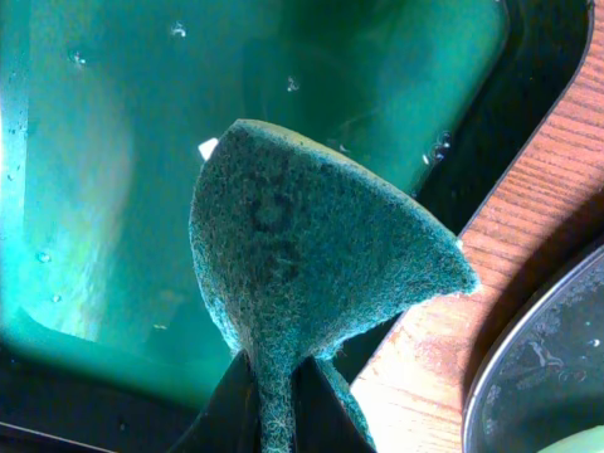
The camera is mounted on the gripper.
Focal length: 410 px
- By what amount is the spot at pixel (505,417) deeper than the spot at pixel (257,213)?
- Estimated 161 millimetres.
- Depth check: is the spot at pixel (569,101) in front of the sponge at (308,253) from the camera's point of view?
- no
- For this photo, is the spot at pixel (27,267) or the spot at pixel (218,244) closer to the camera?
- The spot at pixel (218,244) is closer to the camera.
